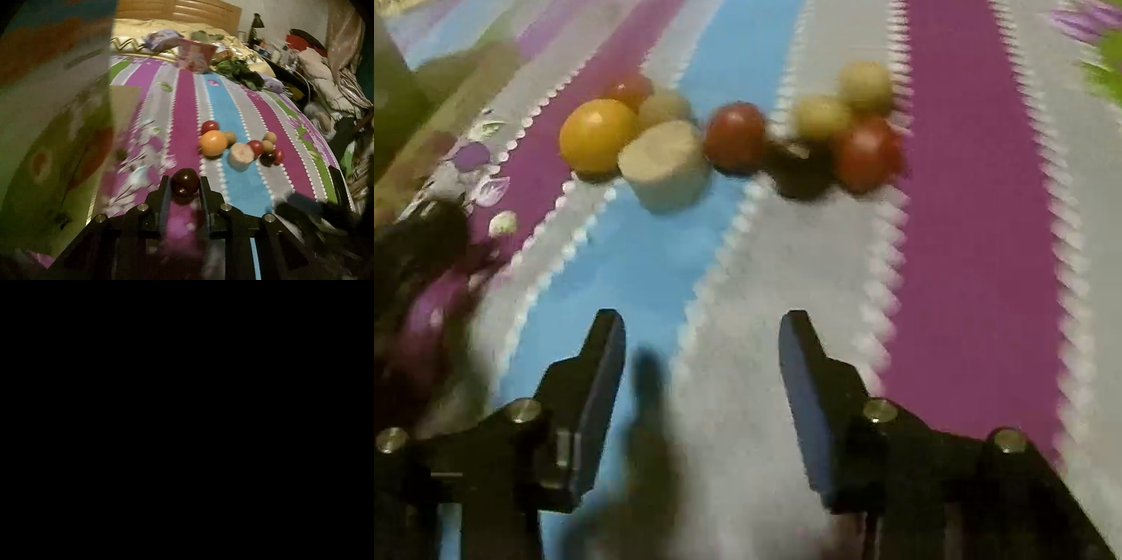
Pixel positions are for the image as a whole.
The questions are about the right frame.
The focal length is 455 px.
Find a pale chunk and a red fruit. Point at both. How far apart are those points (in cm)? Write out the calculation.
Pale chunk: pixel (664, 171), depth ~ 16.6 cm
Red fruit: pixel (737, 138), depth ~ 17.1 cm
Offset across the image ~ 3.0 cm
Depth offset = 17.1 - 16.6 = 0.5 cm
Straight-line distance = sqrt(offset across the image**2 + depth offset**2) = sqrt(3.0**2 + 0.5**2) = 3.0 cm
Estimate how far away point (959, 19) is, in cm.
20.2
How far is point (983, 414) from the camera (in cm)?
9.6
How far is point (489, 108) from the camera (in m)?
0.240
